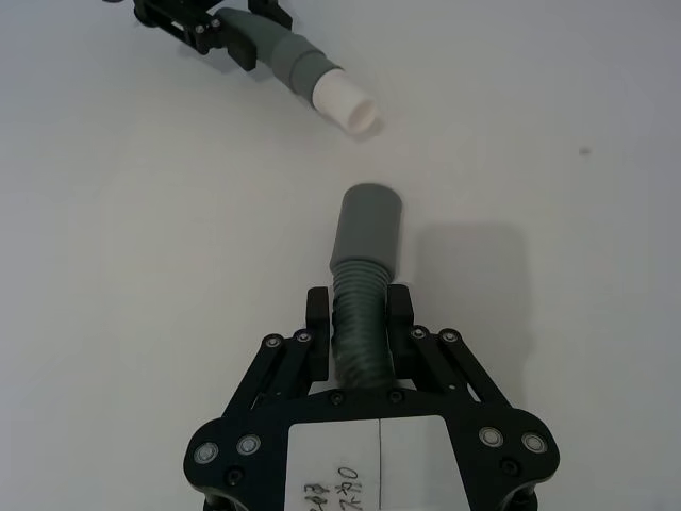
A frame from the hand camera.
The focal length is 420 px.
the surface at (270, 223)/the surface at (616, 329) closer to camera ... surface at (616, 329)
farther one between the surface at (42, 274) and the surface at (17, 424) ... surface at (42, 274)
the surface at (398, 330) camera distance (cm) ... 15.4
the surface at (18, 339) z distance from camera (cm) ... 20.4
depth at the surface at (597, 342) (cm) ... 15.0
